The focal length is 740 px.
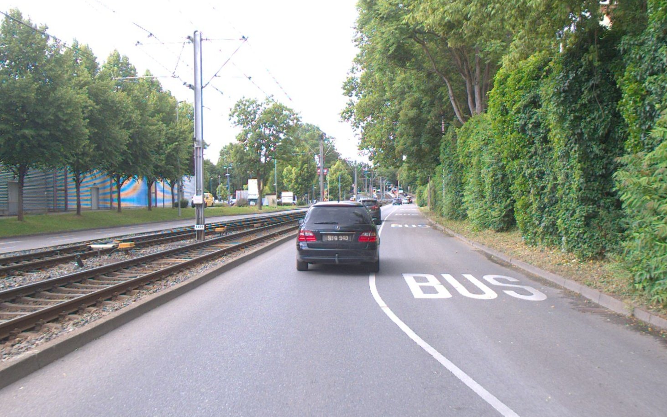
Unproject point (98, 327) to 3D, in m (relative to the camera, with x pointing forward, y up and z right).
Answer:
(8.01, -1.23, -2.55)

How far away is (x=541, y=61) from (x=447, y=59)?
20.5 metres

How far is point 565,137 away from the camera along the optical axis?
15.2 m

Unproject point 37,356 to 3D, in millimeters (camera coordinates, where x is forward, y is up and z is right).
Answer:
(6498, -1248, -2610)

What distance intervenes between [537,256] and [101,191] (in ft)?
224

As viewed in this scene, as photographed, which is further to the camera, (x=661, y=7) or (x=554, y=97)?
(x=554, y=97)

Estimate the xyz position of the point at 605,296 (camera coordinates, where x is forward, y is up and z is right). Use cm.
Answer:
(1138, -128, 418)

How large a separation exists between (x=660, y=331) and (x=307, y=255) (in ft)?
23.9

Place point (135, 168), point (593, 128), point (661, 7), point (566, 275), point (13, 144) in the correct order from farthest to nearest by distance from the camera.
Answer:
point (135, 168), point (13, 144), point (593, 128), point (566, 275), point (661, 7)

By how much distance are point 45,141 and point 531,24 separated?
37.5 meters

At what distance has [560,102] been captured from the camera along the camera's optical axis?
15338mm

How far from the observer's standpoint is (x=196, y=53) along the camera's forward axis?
2758 cm

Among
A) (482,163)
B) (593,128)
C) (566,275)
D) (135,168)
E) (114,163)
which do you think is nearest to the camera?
(566,275)

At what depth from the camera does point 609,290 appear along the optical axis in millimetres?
11513

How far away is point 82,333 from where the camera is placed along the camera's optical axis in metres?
7.58

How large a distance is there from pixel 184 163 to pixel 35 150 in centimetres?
2987

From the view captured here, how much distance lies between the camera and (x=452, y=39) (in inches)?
475

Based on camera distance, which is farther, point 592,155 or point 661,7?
point 592,155

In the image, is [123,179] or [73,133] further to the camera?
[123,179]

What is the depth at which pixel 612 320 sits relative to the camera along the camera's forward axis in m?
9.53

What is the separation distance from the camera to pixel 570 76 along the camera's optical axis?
15423 mm

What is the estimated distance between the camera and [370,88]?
222ft

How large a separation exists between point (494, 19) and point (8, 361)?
26.4ft
